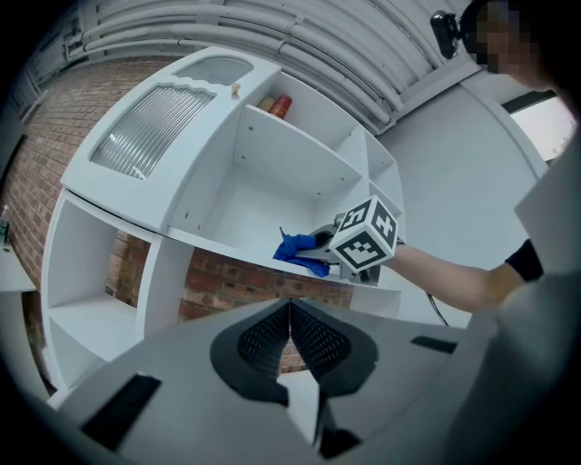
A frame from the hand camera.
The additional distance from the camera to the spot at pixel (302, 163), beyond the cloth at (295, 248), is 5 inches.
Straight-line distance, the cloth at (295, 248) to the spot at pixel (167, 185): 10 inches.
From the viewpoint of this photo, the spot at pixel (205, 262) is 17 inches away.
